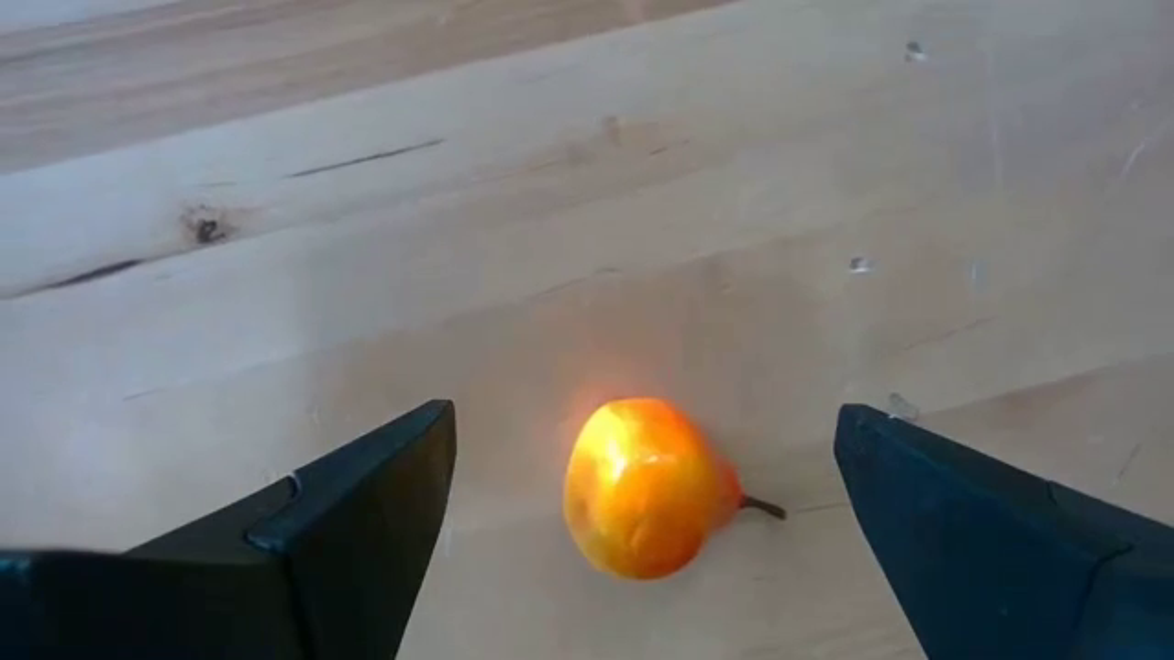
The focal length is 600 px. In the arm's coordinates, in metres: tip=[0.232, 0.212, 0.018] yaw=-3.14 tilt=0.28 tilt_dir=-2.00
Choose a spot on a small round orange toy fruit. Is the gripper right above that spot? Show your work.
Small round orange toy fruit: pixel (653, 495)
Going straight down, the gripper lands at: (645, 438)
Error right in the picture ≈ -0.002 m
Error up in the picture ≈ -0.006 m
Picture right, in the arm's axes = (cos(yaw), sin(yaw)) = (cos(-3.14), sin(-3.14)) = (-1.000, -0.002)
Picture up, in the arm's axes = (-sin(yaw), cos(yaw)) = (0.002, -1.000)
Move = error right × picture right + error up × picture up = -0.002 × (-1.000, -0.002) + (-0.006) × (0.002, -1.000) = (0.002, 0.006) m
Target = tip + move = (0.232, 0.212) + (0.002, 0.006) = (0.234, 0.218) m
Length of the move = √(0.002² + 0.006²) = 0.006 m
Lined up (within 0.02 m)? 0.006 < 0.02, so yes
